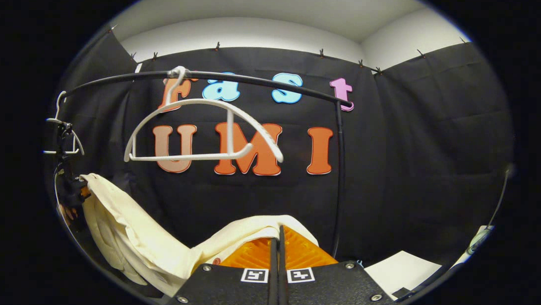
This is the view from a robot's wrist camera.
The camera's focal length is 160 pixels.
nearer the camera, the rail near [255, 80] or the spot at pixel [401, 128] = rail near [255, 80]
